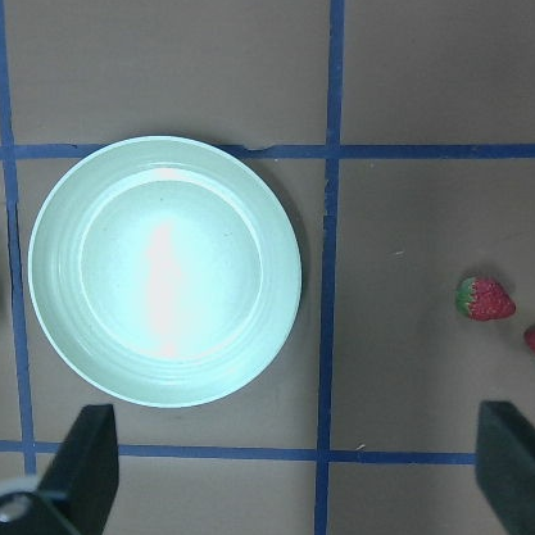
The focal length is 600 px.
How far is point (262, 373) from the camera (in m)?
0.46
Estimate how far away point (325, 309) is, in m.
0.45
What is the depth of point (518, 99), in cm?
41.2
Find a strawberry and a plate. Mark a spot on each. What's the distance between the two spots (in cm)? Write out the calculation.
Strawberry: at (483, 300), depth ≈ 41.4 cm
Plate: at (167, 271), depth ≈ 44.3 cm
Offset in the image plane ≈ 22.3 cm
Depth offset = 44.3 - 41.4 = 2.9 cm
Total distance = sqrt(offset in the image plane^2 + depth offset^2) = sqrt(22.3^2 + 2.9^2) = 22.5 cm
